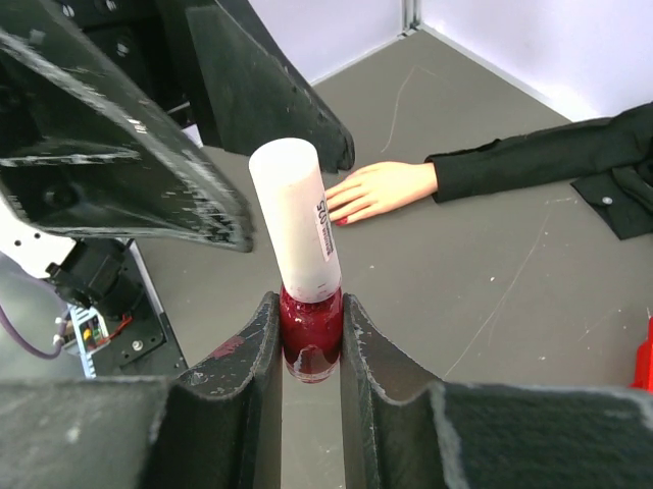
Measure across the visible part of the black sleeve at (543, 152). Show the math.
Real size ≈ 7.6 cm
Edges: (538, 131), (550, 181)
Size in pixels = √((550 - 538)² + (181 - 131)²) = 51 px
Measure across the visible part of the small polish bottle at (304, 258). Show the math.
Real size ≈ 1.6 cm
Edges: (277, 264), (336, 253)
Size in pixels = √((336 - 277)² + (264 - 253)²) = 60 px
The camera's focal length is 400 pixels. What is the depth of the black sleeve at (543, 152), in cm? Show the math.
Distance from the camera = focal length · real size / size in pixels = 400 · 7.6 / 51 = 59.6 cm
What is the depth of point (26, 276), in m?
0.67
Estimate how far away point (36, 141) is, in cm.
11.6
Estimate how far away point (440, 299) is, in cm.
52.9
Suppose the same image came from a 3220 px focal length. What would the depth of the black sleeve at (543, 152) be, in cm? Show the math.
Distance from the camera = focal length · real size / size in pixels = 3220 · 7.6 / 51 = 479.8 cm
